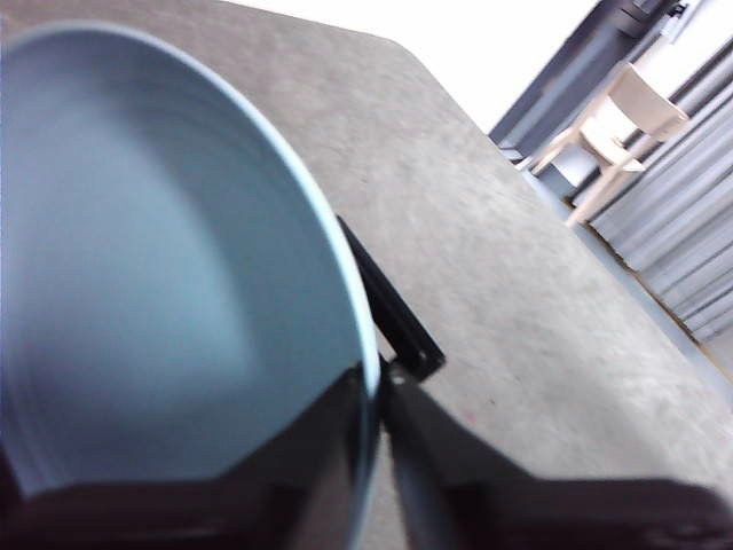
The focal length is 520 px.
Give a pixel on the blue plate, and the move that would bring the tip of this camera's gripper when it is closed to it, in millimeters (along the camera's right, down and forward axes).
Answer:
(162,264), offset (-69, -31, 36)

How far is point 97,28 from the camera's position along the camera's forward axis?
0.145m

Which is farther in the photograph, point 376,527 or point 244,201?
point 376,527

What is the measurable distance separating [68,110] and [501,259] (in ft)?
1.691

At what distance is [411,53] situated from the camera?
0.908 m

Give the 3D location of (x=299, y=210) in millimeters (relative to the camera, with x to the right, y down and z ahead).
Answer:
(-21, -19, 146)

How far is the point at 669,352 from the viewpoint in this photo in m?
0.719

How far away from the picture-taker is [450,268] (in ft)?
1.767

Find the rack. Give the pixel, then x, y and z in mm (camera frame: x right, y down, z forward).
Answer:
(395, 315), at (13, 25, 325)

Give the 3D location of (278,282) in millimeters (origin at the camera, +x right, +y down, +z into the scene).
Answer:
(-29, 2, 156)

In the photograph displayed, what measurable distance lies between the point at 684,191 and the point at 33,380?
3478 millimetres

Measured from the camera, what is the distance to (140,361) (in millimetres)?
174

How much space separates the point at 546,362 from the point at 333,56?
0.480 m

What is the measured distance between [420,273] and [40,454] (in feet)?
1.199

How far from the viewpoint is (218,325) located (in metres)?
0.167

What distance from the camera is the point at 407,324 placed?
32.3cm

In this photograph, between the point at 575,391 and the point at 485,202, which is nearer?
the point at 575,391

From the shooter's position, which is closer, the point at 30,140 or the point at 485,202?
the point at 30,140

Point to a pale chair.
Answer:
(619, 115)

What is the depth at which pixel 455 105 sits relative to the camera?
0.859 m
